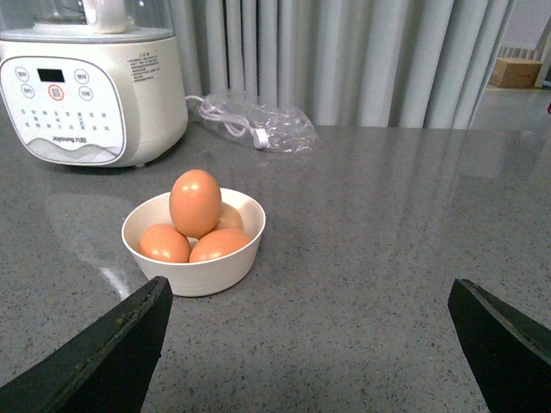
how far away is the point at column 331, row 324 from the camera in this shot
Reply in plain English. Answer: Its depth is about 26 cm.
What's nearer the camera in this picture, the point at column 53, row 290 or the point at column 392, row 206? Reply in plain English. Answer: The point at column 53, row 290 is closest.
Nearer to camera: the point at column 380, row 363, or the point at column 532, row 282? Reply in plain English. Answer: It looks like the point at column 380, row 363 is nearer.
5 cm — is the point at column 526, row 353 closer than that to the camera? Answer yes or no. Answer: No.
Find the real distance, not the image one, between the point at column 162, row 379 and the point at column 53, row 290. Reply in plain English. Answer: Best guess: 14 cm.
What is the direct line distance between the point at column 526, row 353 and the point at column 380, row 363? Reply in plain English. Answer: It's about 17 cm.
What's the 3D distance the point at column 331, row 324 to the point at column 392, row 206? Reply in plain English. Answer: Around 21 cm, point to point.
